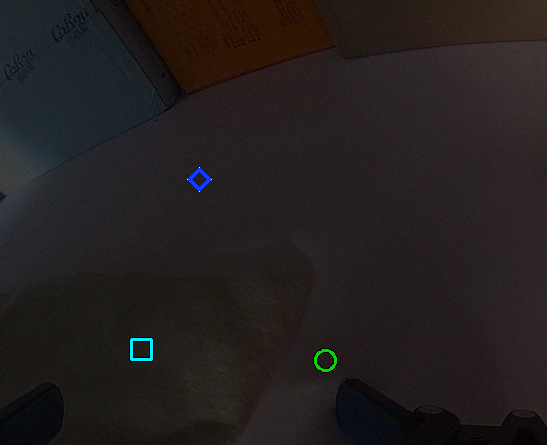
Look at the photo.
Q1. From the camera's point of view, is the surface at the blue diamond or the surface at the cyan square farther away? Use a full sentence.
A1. For the surface at the cyan square versus the surface at the blue diamond, the deeper object is the surface at the blue diamond.

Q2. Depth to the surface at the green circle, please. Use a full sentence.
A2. Looking through the camera, the surface at the green circle is about 160 millimetres away.

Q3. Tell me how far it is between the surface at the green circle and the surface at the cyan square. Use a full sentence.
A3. Going straight from the surface at the green circle to the surface at the cyan square covers 87 millimetres.

